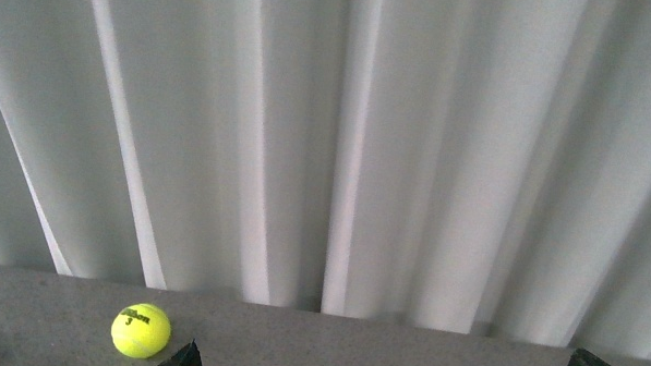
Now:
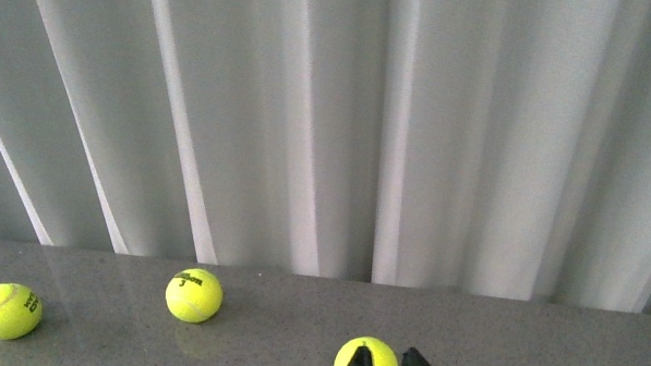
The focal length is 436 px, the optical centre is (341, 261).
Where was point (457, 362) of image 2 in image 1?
out of view
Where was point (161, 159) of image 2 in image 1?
[108, 184]
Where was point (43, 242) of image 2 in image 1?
out of view
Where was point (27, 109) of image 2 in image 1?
out of view
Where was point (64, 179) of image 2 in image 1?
[1, 198]
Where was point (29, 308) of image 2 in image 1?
out of view
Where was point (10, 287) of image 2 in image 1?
out of view
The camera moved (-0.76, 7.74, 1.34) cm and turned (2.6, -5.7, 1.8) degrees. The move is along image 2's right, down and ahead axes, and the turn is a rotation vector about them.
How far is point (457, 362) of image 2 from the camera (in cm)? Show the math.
Same point in image 1: out of view, so can't triangulate
Depth by eye ≈ 51.9 cm
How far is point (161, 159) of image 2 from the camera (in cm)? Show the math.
Same point in image 1: (108, 184)
Lens distortion: small
Without the rotation = (108, 184) rotated by (-2.6, 5.7, -1.8) degrees = (161, 214)
Shift in y = 214 - 159 = 55 px
Pixels from centre = 214 - 261 = -47 px
Depth = (focal length · move down - pixels from centre · move ahead) / shift = (436 · 7.74 - (-47) · 1.34) / 55 = (3374.64 - (-62.98)) / 55 = 3437.62 / 55 = 62.5 cm
